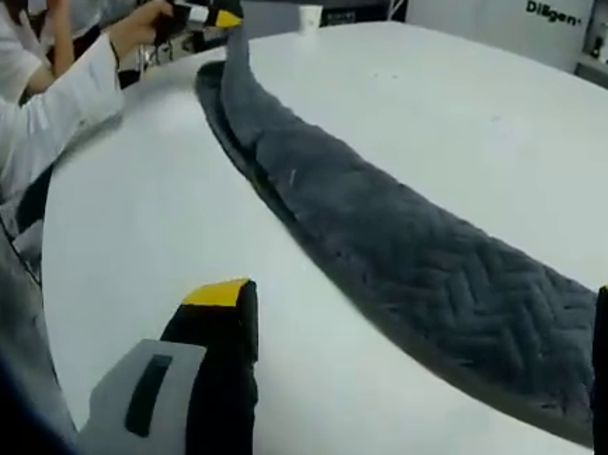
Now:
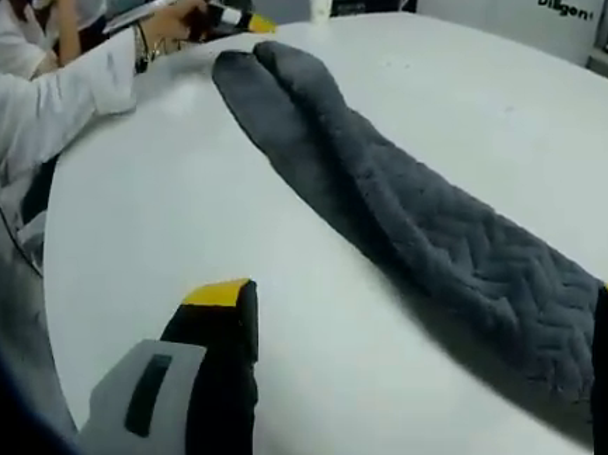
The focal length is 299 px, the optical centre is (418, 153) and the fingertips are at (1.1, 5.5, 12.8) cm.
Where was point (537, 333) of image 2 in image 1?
[540, 364]
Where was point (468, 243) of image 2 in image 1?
[465, 275]
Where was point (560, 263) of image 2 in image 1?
[558, 283]
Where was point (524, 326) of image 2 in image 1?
[527, 359]
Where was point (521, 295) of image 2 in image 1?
[524, 326]
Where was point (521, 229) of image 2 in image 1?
[517, 252]
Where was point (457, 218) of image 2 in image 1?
[449, 249]
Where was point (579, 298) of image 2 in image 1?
[579, 318]
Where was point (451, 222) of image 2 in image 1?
[444, 254]
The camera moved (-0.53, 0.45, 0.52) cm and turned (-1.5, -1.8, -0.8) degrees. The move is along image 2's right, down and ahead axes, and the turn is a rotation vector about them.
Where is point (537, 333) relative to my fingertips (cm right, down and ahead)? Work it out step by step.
Match in image 1: (540, 364)
Lens distortion: too large to triangulate
Estimated depth: about 13.0 cm
Right of the camera: about 6.4 cm
Down from the camera: about 9.7 cm
From the fingertips = (right, down, depth) - fingertips = (6.4, 9.7, 13.0) - (1.1, 5.5, 12.8) = (5.3, 4.2, 0.2) cm
Would the fingertips close on that exact spot? no
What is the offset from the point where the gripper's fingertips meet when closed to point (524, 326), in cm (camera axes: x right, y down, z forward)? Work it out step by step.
Match in image 1: (527, 359)
Lens distortion: too large to triangulate
Estimated depth: about 13.4 cm
Right of the camera: about 5.7 cm
Down from the camera: about 9.3 cm
From the fingertips = (right, down, depth) - fingertips = (5.7, 9.3, 13.4) - (1.1, 5.5, 12.8) = (4.6, 3.8, 0.6) cm
Would the fingertips close on that exact spot? no
